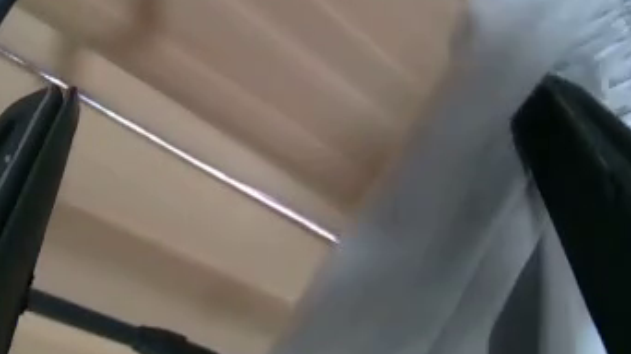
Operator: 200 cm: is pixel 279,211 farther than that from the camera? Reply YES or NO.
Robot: NO.
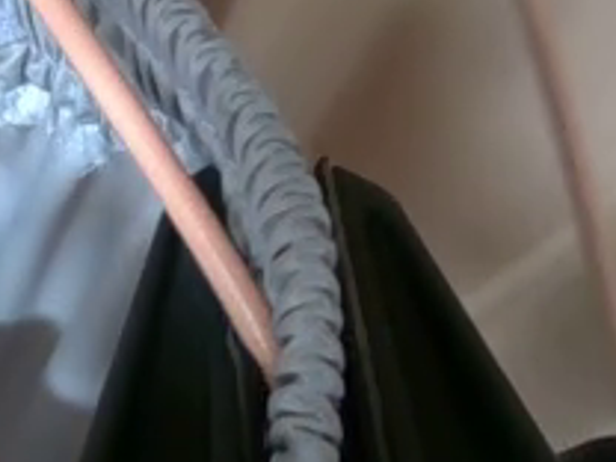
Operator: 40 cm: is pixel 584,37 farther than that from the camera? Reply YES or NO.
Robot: YES.
